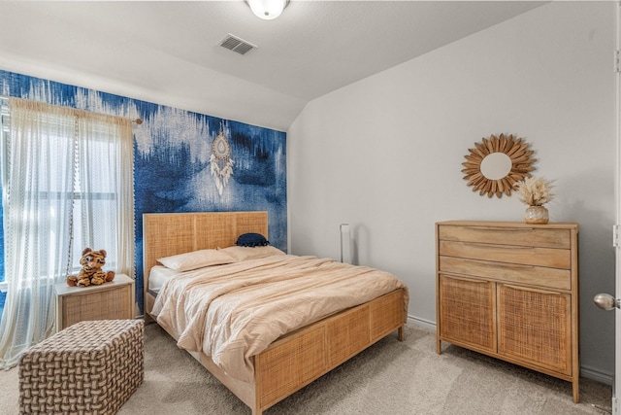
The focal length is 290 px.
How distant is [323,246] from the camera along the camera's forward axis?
4.17 meters

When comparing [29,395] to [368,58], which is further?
[368,58]

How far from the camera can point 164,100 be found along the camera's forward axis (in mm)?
3412

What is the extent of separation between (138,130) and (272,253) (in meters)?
2.08

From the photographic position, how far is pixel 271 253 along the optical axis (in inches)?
149

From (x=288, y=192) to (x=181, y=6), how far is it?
9.50 feet

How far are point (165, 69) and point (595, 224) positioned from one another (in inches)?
159

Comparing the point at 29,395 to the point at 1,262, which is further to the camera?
the point at 1,262

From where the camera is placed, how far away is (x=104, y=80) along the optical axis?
294 cm

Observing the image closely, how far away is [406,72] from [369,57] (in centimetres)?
45

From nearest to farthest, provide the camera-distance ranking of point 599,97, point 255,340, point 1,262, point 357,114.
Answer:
point 255,340 → point 599,97 → point 1,262 → point 357,114

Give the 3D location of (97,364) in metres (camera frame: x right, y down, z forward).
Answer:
(-1.24, 0.91, 1.71)

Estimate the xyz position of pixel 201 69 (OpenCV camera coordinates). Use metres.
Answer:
(-1.20, -1.52, 3.24)

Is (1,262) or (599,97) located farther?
(1,262)

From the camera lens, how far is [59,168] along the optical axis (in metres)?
2.75

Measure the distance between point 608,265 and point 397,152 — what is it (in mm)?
1967

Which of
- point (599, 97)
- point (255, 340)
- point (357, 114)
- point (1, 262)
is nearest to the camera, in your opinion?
point (255, 340)

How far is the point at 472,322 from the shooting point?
234cm

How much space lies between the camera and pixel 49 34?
7.97ft

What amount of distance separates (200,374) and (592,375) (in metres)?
2.90

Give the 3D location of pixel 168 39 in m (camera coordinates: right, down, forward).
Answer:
(-1.30, -1.53, 2.69)

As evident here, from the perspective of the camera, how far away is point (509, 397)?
1.95 m

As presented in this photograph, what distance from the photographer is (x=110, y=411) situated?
1772mm
